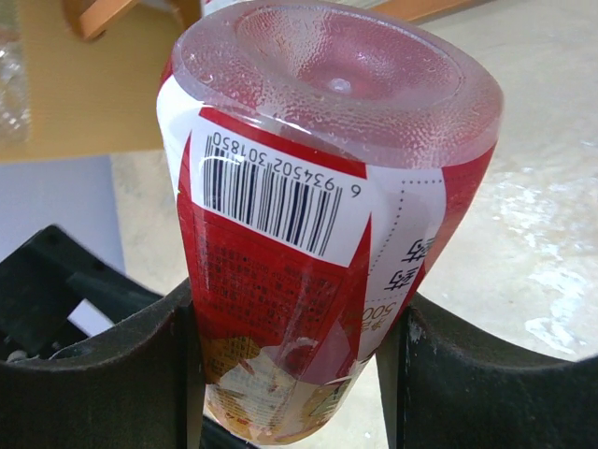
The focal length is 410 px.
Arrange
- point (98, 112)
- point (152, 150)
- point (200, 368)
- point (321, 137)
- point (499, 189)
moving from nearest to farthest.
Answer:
point (321, 137), point (200, 368), point (499, 189), point (98, 112), point (152, 150)

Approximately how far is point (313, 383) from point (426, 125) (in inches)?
2.72

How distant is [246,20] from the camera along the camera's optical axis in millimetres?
87

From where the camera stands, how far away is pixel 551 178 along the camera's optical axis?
0.28 m

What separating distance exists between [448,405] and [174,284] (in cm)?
65.4

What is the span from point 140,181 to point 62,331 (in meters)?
0.50

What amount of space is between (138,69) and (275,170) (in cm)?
52.8

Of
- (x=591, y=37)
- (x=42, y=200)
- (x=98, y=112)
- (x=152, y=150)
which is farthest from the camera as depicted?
(x=42, y=200)

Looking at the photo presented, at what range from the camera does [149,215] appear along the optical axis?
702mm

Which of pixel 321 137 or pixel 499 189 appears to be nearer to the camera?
pixel 321 137

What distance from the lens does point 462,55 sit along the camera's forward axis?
0.291 feet

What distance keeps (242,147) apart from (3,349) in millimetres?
242

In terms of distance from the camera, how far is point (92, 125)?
0.49m

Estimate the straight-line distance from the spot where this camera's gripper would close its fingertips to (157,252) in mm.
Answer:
606

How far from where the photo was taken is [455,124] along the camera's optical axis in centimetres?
6.9

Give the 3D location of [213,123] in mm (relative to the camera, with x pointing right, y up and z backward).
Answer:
(-14, 16, -65)

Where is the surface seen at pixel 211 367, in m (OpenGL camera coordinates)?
(-0.024, -0.039, -0.111)

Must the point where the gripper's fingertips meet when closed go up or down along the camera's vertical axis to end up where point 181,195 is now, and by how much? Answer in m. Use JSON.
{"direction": "up", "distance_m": 0.024}

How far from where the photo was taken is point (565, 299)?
279 millimetres

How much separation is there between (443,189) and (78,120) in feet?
1.69

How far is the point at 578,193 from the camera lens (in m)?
0.27

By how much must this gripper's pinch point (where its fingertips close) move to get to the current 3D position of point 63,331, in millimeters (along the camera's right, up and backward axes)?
(-146, -49, -99)

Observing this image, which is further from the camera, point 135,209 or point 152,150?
point 135,209

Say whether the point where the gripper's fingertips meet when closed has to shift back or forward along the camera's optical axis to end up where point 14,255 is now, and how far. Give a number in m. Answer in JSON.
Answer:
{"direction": "forward", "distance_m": 0.087}

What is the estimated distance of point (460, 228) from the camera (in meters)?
0.33

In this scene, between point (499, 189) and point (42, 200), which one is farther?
point (42, 200)

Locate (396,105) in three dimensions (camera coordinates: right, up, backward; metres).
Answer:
(0.017, 0.021, -0.072)
